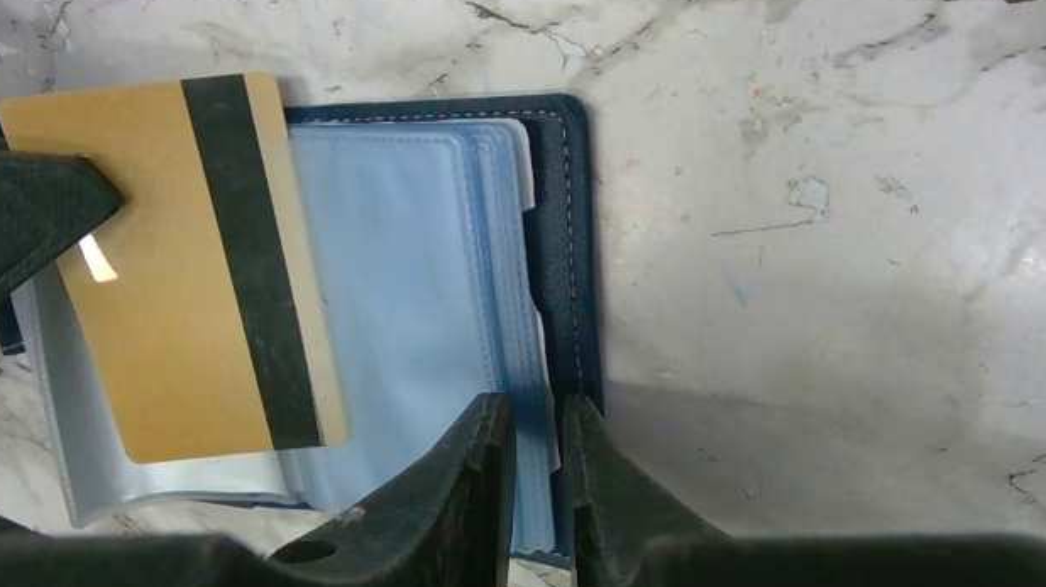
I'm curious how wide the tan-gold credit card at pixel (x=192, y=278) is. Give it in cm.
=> 5.3 cm
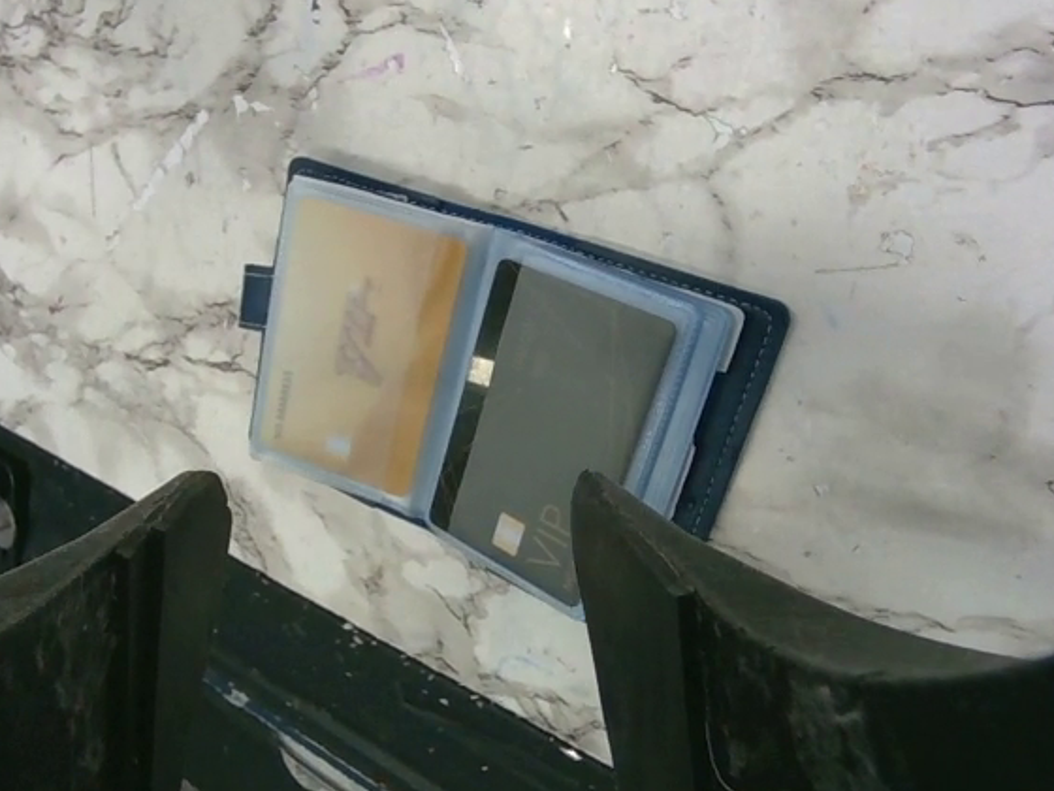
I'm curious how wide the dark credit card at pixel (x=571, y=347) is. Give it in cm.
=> 5.1 cm
